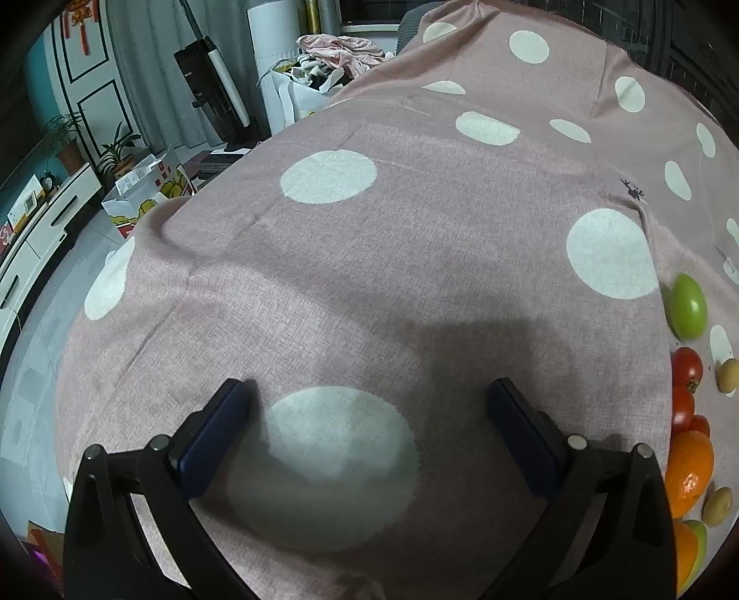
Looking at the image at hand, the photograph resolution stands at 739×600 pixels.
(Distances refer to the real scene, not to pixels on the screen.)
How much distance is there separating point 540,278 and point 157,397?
0.649 feet

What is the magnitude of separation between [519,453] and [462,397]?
3.3 cm

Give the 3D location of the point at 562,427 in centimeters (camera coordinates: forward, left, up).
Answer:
(8.6, -7.7, -5.0)

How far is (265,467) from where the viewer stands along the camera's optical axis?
87 millimetres

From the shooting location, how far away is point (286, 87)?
1.283ft

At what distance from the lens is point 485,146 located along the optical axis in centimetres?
21.0

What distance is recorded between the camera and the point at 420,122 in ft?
0.777

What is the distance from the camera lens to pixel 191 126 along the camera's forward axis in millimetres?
1208

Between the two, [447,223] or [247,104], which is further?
[247,104]

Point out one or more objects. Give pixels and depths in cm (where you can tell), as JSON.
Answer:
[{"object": "green apple", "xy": [688, 307]}, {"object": "pink dotted cloth", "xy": [416, 277], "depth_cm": 13.3}]

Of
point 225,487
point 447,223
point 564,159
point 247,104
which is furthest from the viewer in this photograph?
point 247,104

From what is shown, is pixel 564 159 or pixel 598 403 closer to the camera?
pixel 598 403

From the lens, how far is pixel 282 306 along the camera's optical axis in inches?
4.85

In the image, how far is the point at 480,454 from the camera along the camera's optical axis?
3.45 inches

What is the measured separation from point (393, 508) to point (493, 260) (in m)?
0.124

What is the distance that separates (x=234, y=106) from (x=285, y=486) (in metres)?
1.264

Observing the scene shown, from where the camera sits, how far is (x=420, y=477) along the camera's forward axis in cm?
8.5

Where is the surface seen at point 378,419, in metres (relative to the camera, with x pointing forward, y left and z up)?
(0.098, -0.003, -0.043)
